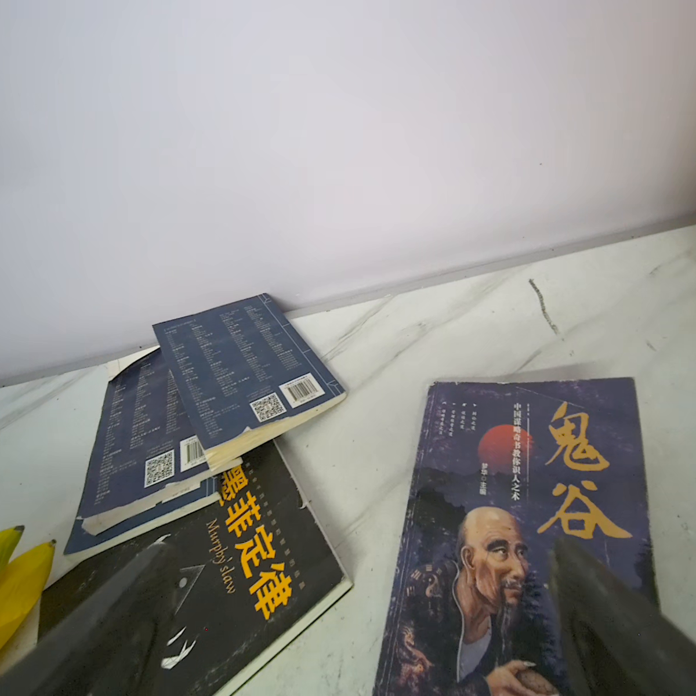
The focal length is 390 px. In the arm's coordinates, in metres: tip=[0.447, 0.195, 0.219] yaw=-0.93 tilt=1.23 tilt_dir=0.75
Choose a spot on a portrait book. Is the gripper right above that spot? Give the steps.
Portrait book: at (529, 512)
Going straight down, the gripper lands at: (443, 657)
Error right in the picture ≈ 0.067 m
Error up in the picture ≈ 0.070 m
Picture right, in the arm's axes = (cos(yaw), sin(yaw)) = (cos(-0.93), sin(-0.93)) = (0.598, -0.802)
Picture up, in the arm's axes = (-sin(yaw), cos(yaw)) = (0.802, 0.598)
Move = error right × picture right + error up × picture up = 0.067 × (0.598, -0.802) + 0.070 × (0.802, 0.598) = (0.096, -0.012) m
New position = tip + move = (0.447, 0.195) + (0.096, -0.012) = (0.543, 0.183) m
Distance to move = √(0.096² + (-0.012)²) = 0.097 m
Lined up (within 0.02 m)? 0.097 ≥ 0.02, so no
